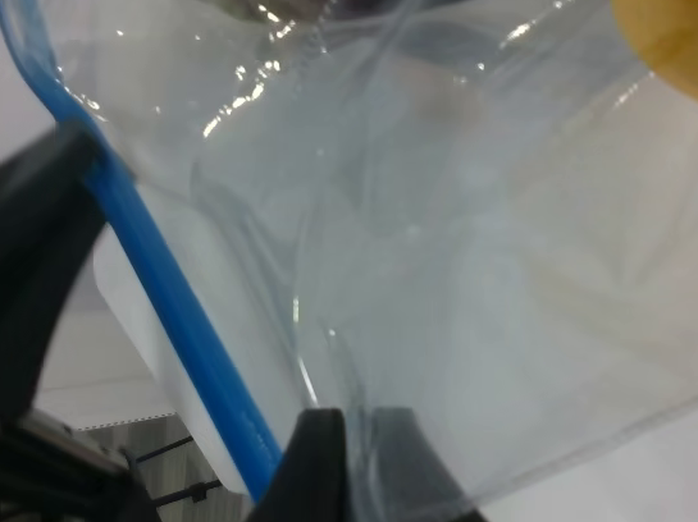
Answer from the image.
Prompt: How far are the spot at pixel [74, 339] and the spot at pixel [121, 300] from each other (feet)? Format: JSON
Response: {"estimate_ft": 1.8}

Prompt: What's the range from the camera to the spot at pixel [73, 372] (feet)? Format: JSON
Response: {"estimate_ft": 4.3}

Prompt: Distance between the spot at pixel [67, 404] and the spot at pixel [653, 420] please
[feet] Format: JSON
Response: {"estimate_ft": 4.1}

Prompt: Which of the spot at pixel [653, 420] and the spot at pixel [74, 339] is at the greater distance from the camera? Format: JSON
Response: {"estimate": "spot at pixel [74, 339]"}

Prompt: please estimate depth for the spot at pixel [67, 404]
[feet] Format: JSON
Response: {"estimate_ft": 4.4}

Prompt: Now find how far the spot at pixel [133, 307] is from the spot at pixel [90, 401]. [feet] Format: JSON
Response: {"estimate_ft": 2.3}

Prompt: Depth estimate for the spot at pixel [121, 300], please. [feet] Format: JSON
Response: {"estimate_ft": 2.5}

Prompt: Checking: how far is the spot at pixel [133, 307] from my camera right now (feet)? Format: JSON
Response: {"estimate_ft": 2.4}

